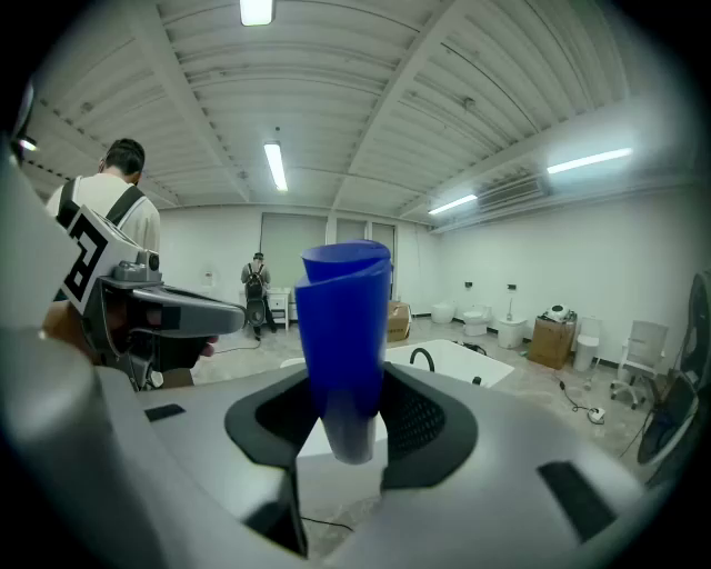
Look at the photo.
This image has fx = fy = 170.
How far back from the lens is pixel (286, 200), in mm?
3495 mm
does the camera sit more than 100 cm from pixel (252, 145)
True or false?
true
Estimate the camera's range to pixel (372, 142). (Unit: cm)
187.0 cm
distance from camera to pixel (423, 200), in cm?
326.8 cm
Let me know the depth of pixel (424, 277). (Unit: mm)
4843 mm
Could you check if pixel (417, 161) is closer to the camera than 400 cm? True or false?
true
